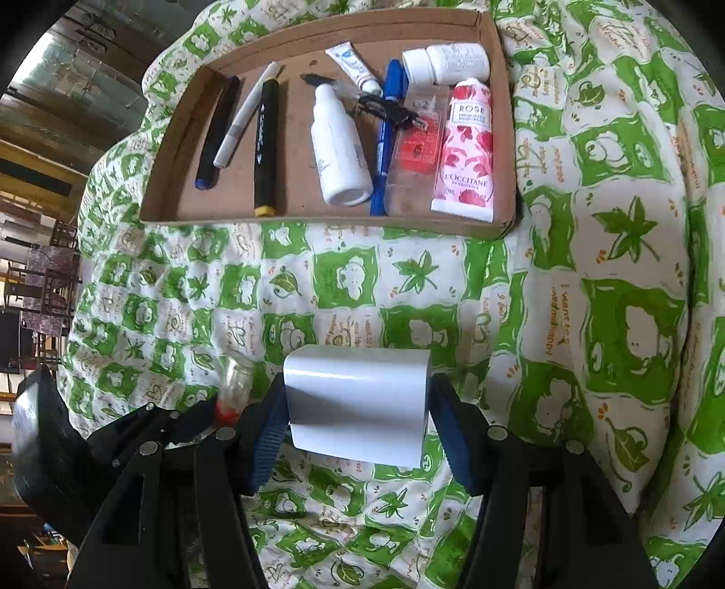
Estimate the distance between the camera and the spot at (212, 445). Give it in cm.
6.6cm
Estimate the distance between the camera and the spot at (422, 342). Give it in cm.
15.8cm
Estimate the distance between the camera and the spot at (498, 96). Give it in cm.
12.2cm
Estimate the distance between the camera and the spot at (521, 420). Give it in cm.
9.5cm
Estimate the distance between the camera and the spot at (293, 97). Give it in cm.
18.9cm
